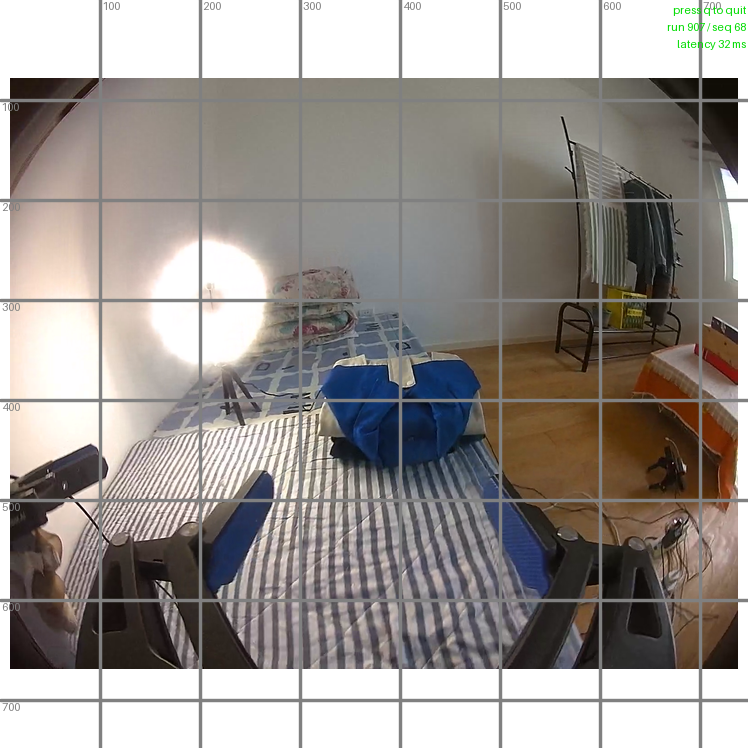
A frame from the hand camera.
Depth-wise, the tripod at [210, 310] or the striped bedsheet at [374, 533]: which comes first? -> The striped bedsheet.
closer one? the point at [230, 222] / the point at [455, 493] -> The point at [455, 493].
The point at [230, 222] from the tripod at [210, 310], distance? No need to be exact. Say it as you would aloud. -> One hundred twenty-three centimetres.
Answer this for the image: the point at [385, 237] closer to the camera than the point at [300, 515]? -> No.
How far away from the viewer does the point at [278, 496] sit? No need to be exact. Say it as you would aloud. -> Forty-nine centimetres.
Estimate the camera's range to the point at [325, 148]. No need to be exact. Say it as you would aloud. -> One hundred twenty-six centimetres.
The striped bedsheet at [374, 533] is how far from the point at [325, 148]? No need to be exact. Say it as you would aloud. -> One hundred ninety-five centimetres.
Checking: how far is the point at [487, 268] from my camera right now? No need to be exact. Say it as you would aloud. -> One hundred sixty-nine centimetres.
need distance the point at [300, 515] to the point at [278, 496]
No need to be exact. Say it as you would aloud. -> Seven centimetres.
